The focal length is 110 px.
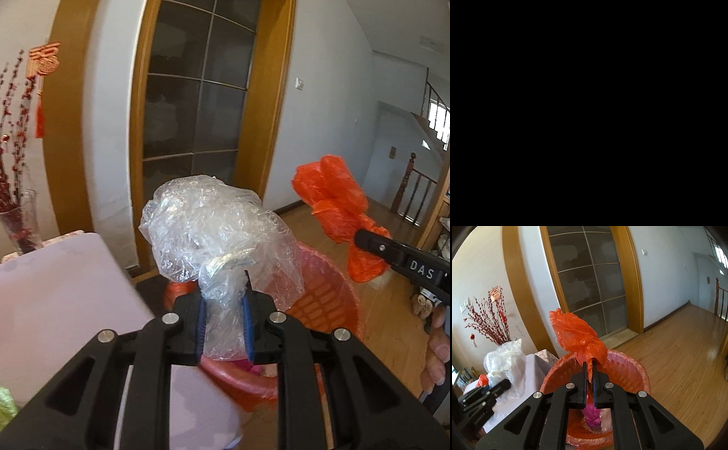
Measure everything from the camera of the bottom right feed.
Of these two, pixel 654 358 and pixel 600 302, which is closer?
pixel 654 358

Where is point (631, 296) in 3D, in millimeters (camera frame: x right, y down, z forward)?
(576, -582, 1322)

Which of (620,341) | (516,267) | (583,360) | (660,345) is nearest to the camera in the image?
(583,360)

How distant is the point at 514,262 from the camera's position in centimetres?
52.8

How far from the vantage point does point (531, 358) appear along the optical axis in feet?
1.356

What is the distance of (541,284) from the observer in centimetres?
73.4

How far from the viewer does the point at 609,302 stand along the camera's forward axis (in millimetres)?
1400

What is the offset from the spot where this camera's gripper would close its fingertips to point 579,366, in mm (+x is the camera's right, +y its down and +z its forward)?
(-36, 60, 220)

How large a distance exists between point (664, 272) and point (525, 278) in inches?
78.52

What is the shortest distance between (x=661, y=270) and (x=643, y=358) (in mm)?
1445

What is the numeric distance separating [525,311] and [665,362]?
57.82 inches

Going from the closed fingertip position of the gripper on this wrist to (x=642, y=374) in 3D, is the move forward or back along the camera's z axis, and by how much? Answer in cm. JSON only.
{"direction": "forward", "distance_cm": 9.2}

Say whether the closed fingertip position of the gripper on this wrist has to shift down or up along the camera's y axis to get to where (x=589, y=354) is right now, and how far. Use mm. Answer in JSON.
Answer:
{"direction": "up", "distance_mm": 19}

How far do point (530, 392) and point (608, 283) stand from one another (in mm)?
1409

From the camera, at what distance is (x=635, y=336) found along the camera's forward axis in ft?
4.866

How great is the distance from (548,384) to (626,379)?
23.7cm

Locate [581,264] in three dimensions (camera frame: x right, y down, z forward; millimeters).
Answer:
(-98, -856, 1027)

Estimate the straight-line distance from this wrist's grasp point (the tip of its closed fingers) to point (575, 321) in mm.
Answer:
60

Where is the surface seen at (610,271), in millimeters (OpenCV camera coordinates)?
(282, -896, 1198)

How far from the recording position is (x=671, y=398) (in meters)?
0.605

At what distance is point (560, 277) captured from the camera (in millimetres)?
1010

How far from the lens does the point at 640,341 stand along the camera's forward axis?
1.359 metres

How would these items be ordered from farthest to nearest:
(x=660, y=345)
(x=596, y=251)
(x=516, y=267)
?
(x=660, y=345), (x=596, y=251), (x=516, y=267)

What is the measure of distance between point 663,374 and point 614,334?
0.979 metres

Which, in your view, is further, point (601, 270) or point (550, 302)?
point (601, 270)

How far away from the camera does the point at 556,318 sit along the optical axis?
12.7 centimetres
